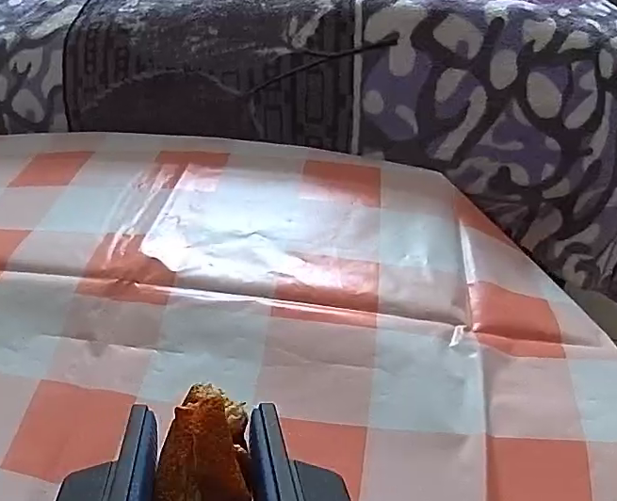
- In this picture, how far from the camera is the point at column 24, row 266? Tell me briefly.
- Maybe 328 mm.
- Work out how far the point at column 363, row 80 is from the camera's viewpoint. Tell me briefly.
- It's about 451 mm away.
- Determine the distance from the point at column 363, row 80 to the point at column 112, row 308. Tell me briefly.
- Straight line: 269 mm.
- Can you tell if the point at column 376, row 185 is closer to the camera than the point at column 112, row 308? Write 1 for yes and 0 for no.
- 0
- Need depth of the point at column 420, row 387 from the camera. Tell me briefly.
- The camera is 276 mm from the point at column 420, row 387.
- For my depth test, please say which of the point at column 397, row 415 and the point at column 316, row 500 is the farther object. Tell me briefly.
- The point at column 397, row 415 sits farther back.
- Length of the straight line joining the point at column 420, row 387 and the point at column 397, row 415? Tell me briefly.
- I'd say 20 mm.
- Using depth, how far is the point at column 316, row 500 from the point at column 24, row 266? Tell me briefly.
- Estimated: 302 mm.
